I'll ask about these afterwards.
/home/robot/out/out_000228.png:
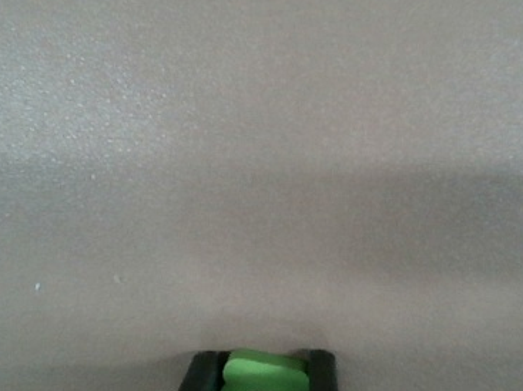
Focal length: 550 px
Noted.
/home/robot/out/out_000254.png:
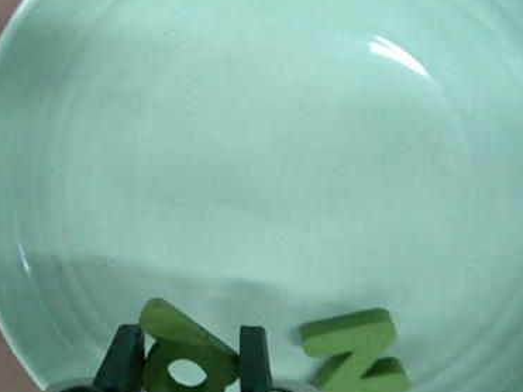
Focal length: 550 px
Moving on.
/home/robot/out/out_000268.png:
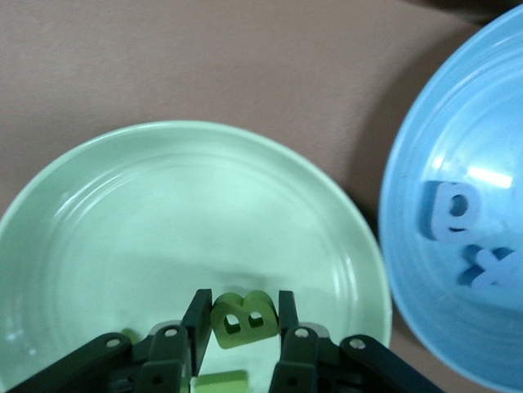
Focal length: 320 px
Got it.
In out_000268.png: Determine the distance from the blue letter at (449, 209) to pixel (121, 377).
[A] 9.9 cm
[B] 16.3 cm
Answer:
[B]
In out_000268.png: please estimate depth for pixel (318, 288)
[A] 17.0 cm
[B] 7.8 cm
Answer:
[A]
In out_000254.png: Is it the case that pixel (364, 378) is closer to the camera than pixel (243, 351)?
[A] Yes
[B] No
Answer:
[B]
